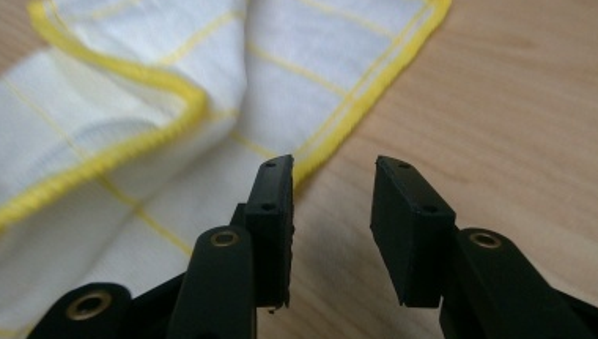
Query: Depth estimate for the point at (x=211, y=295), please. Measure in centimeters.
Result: 4.8 cm
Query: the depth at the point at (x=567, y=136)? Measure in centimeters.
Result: 14.3 cm
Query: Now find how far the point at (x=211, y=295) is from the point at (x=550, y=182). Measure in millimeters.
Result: 139 mm
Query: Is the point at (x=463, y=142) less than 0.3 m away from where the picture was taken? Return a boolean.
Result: True
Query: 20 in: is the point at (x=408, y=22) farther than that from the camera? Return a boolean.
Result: False
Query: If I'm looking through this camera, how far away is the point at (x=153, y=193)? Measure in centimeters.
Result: 13.0 cm
